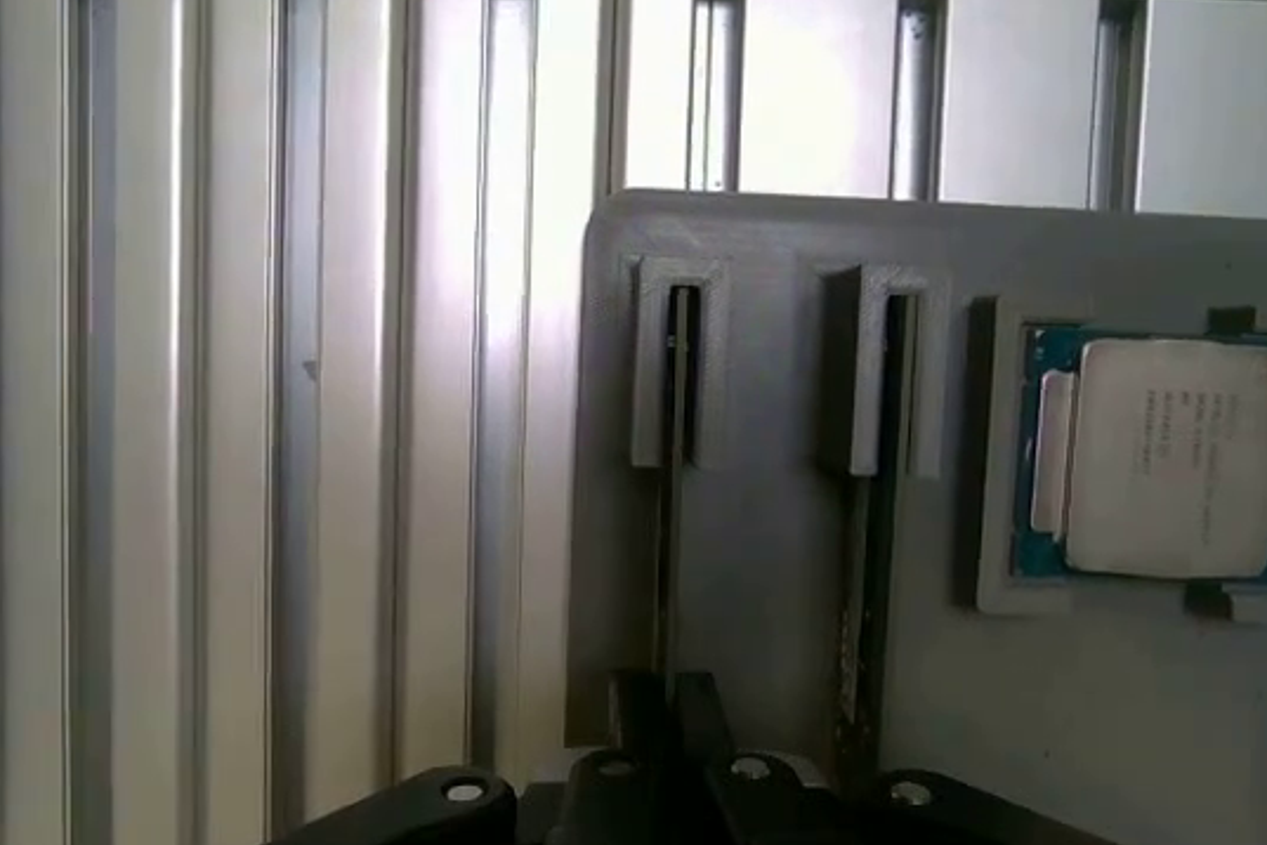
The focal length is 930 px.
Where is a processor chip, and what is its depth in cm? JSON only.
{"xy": [1164, 442], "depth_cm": 16.2}
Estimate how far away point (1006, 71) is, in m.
0.180
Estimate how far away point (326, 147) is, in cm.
18.0
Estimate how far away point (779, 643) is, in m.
0.176
